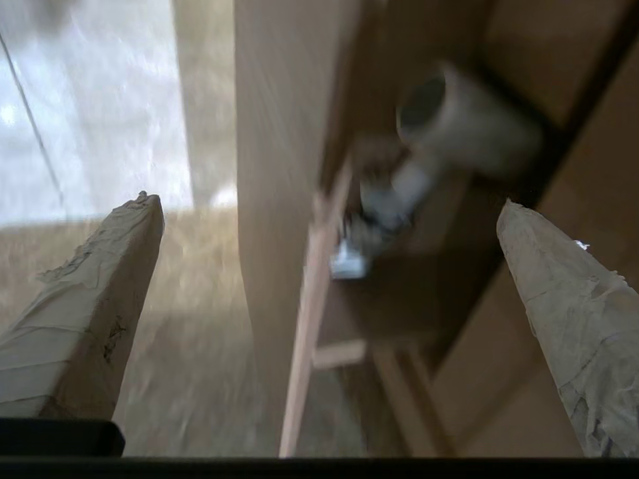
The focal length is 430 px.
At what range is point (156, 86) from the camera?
0.625m

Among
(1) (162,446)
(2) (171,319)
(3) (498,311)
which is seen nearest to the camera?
(3) (498,311)

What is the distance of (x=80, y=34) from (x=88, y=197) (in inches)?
11.04

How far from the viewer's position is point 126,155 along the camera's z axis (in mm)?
688

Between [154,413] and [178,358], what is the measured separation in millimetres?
83

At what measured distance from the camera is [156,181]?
2.442 feet

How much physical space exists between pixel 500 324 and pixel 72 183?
677 millimetres

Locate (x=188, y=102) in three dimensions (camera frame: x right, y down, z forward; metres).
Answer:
(-0.205, -0.214, 0.657)

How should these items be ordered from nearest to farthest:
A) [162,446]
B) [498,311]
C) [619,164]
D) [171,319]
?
[619,164] → [498,311] → [162,446] → [171,319]

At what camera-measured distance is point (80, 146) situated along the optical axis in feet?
2.144

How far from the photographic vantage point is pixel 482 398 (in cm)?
36.3

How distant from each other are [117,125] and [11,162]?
0.174 metres

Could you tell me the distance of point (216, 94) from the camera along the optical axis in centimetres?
66.3

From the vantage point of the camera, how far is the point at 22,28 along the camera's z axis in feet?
1.707

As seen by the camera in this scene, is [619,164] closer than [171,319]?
Yes

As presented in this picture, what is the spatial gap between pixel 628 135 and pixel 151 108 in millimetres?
611

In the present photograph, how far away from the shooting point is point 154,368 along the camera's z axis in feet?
1.793

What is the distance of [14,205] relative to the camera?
2.255 feet

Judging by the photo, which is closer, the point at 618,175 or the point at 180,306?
the point at 618,175

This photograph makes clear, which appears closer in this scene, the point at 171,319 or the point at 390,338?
the point at 390,338

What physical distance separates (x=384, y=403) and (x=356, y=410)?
3.9cm

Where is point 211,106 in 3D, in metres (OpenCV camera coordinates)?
(-0.173, -0.212, 0.674)

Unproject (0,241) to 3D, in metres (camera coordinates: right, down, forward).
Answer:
(-0.526, 0.004, 0.674)
